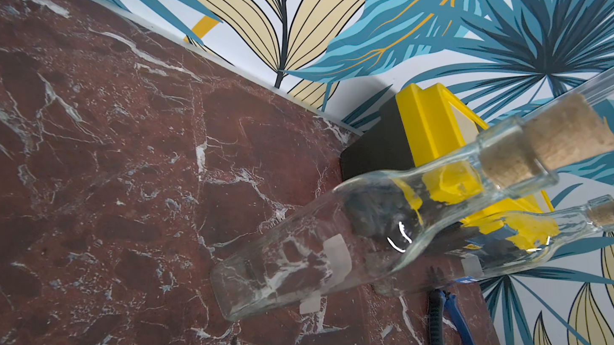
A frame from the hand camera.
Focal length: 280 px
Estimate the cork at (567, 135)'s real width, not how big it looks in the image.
About 2.0 centimetres.
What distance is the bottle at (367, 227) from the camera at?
About 15.0 centimetres.
